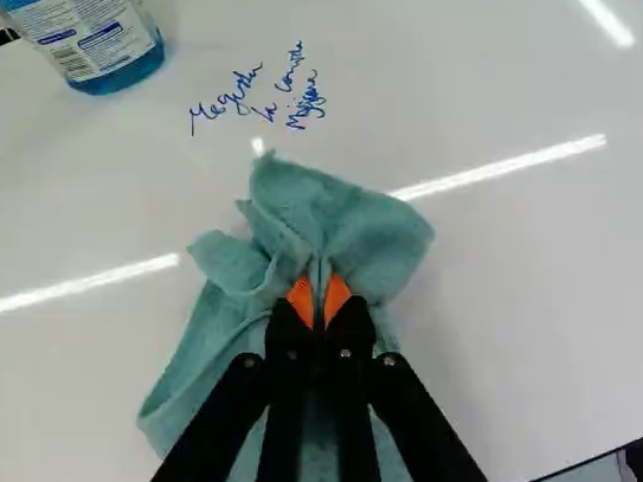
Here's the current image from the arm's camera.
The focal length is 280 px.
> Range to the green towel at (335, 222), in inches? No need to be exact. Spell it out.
Seven inches
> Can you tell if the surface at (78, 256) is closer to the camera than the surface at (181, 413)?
Nope
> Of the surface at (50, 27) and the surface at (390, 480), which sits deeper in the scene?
The surface at (50, 27)
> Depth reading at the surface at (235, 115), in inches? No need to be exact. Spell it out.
Eleven inches
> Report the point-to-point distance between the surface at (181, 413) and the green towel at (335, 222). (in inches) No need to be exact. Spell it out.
Six inches
